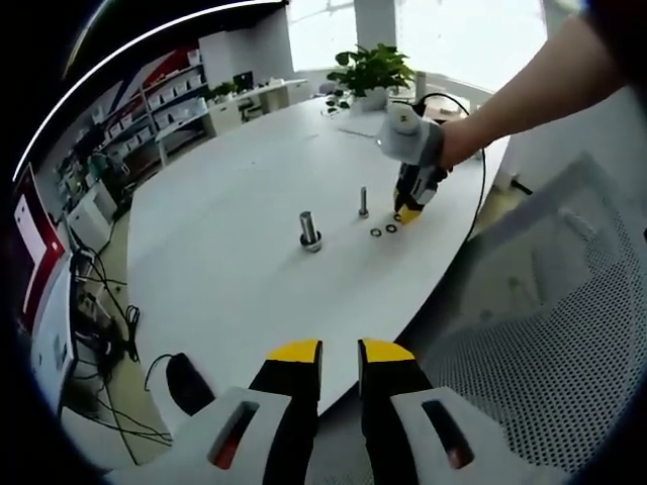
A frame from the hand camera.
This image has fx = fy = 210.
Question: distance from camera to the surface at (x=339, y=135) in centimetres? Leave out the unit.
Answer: 66.9

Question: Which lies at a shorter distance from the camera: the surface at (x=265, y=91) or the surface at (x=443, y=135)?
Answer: surface at (x=443, y=135)

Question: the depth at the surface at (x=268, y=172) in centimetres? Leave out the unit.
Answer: 54.0

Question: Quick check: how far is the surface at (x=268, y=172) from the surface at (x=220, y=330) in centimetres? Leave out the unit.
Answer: 42.6

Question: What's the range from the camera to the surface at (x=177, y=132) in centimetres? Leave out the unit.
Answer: 357.8

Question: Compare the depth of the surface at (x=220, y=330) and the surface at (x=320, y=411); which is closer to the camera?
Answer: surface at (x=320, y=411)

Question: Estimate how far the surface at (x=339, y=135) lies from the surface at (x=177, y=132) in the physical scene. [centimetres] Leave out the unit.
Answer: 539.5

